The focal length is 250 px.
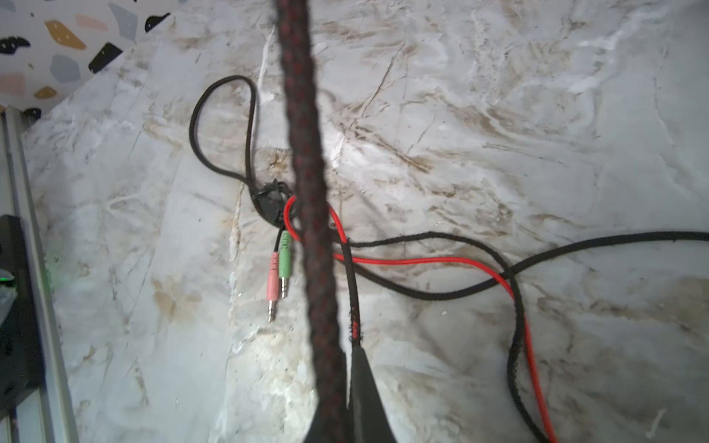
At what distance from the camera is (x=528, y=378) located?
14.5 centimetres

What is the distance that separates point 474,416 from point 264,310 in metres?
0.152

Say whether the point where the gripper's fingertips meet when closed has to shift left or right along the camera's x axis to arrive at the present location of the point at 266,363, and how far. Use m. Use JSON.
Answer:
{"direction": "left", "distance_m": 0.058}

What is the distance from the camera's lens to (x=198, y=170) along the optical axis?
0.253 m

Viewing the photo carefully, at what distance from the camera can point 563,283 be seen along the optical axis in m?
0.157

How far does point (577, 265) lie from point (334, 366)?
17.5 cm

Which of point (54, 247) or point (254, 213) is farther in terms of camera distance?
point (54, 247)

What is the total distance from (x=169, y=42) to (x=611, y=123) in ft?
1.623

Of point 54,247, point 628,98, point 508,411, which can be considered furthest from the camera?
point 54,247

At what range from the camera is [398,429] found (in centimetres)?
15.0

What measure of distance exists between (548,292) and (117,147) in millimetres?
437

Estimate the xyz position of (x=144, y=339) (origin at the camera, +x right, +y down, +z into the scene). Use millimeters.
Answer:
(-169, 93, 205)

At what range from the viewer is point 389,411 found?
0.154 meters

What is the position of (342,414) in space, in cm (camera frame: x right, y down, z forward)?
(-0.2, 4.7, 6.4)

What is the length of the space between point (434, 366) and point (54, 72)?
24.71 inches

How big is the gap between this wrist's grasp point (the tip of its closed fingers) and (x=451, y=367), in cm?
9.6

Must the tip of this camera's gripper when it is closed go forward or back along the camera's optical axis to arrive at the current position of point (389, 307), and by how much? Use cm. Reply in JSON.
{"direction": "forward", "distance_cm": 7.9}

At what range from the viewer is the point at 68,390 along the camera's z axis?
0.671ft

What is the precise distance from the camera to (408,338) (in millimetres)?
165

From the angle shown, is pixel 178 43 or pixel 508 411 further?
pixel 178 43

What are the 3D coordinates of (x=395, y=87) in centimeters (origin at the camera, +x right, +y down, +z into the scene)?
(4.4, -11.6, 23.5)

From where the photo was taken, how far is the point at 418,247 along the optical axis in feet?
0.599

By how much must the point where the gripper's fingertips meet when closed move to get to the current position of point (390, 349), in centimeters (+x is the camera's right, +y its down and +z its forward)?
(2.8, 3.1, 7.1)

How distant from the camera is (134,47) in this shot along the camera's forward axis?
358 millimetres

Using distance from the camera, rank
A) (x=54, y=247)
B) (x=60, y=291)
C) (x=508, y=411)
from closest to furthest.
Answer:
(x=508, y=411)
(x=60, y=291)
(x=54, y=247)

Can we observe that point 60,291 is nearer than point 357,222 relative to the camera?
No

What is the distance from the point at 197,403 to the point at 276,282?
0.096 metres
